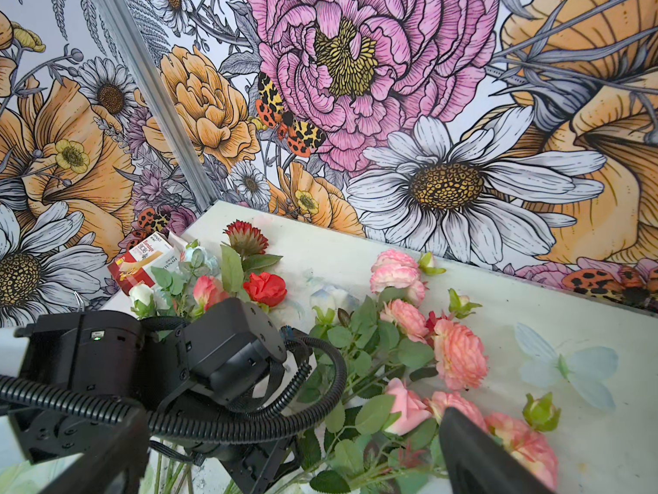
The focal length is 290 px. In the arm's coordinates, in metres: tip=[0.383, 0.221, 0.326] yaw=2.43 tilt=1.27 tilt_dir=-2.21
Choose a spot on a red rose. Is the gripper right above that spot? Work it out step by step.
Red rose: pixel (266, 286)
Spot straight below the gripper: below the picture
Offset right in the picture ≈ -0.115 m
Offset up in the picture ≈ 0.289 m
Picture right, in the arm's axes = (cos(yaw), sin(yaw)) = (cos(2.43), sin(2.43)) = (-0.757, 0.653)
Picture up, in the arm's axes = (-sin(yaw), cos(yaw)) = (-0.653, -0.757)
Move = offset right × picture right + offset up × picture up = -0.115 × (-0.757, 0.653) + 0.289 × (-0.653, -0.757) = (-0.102, -0.294) m
Goal = tip + move = (0.383, 0.221) + (-0.102, -0.294) = (0.281, -0.073) m
Length of the move = √((-0.102)² + (-0.294)²) = 0.311 m
Lined up (within 0.02 m)? 0.311 ≥ 0.02, so no
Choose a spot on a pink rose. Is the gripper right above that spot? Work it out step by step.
Pink rose: pixel (527, 445)
Spot straight below the gripper: below the picture
Offset right in the picture ≈ 0.168 m
Offset up in the picture ≈ 0.051 m
Picture right, in the arm's axes = (cos(yaw), sin(yaw)) = (cos(2.43), sin(2.43)) = (-0.757, 0.653)
Picture up, in the arm's axes = (-sin(yaw), cos(yaw)) = (-0.653, -0.757)
Move = offset right × picture right + offset up × picture up = 0.168 × (-0.757, 0.653) + 0.051 × (-0.653, -0.757) = (-0.160, 0.071) m
Goal = tip + move = (0.383, 0.221) + (-0.160, 0.071) = (0.223, 0.292) m
Length of the move = √((-0.160)² + 0.071²) = 0.175 m
Lined up (within 0.02 m)? 0.175 ≥ 0.02, so no
